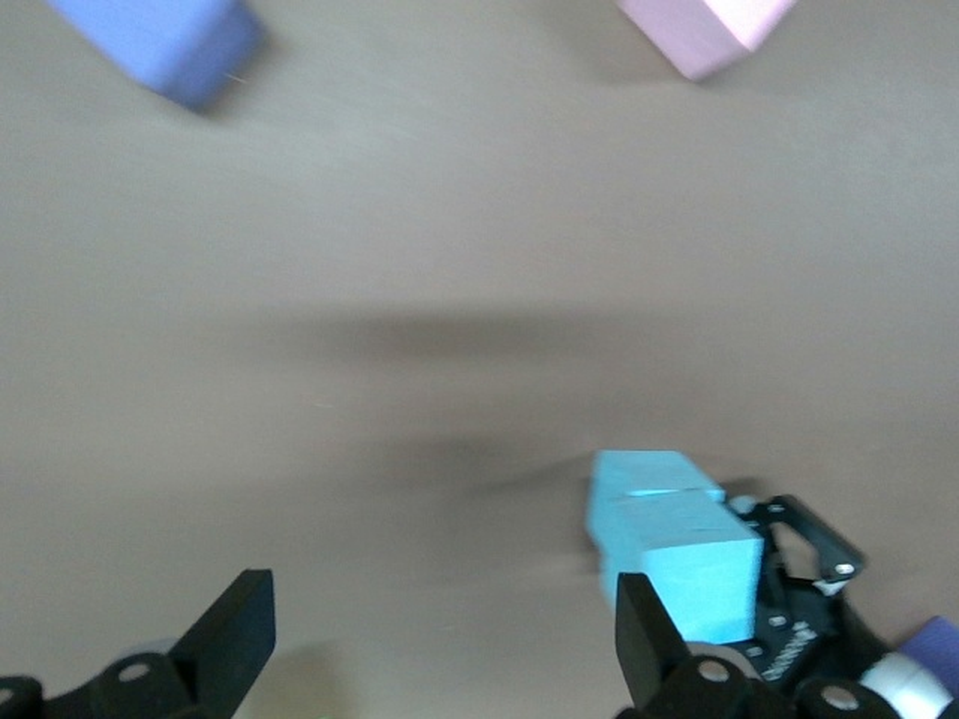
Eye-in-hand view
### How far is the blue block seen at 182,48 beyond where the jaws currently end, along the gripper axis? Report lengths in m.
About 0.099 metres along the axis.

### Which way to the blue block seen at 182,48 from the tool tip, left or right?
The answer is left.

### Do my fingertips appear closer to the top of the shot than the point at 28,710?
Yes.

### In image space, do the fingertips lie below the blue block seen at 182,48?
Yes.

